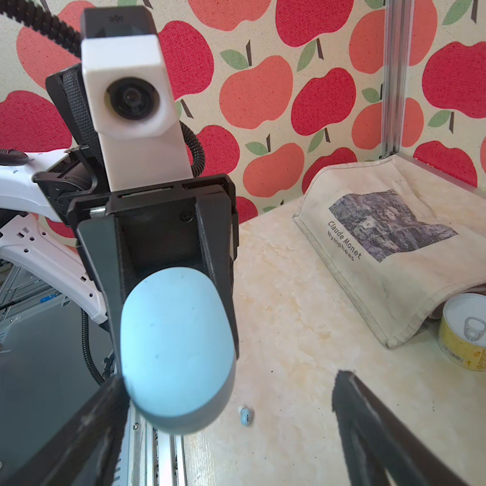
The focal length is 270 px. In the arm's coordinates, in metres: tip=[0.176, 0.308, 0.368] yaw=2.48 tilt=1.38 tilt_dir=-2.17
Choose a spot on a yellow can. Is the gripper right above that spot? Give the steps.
Yellow can: pixel (479, 325)
Spot straight below the gripper: (230, 389)
Offset right in the image ~ 0.252 m
Offset up in the image ~ 0.171 m
Image right, in the arm's axes = (cos(yaw), sin(yaw)) = (cos(2.48), sin(2.48)) = (-0.789, 0.614)
Image up, in the arm's axes = (-sin(yaw), cos(yaw)) = (-0.614, -0.789)
Move = offset right * image right + offset up * image up = 0.252 * (-0.789, 0.614) + 0.171 * (-0.614, -0.789) = (-0.304, 0.020) m
New position = tip + move = (0.176, 0.308) + (-0.304, 0.020) = (-0.128, 0.328) m
Distance to move = sqrt((-0.304)**2 + 0.020**2) = 0.305 m
Lined up (within 0.02 m)? 0.305 >= 0.02, so no
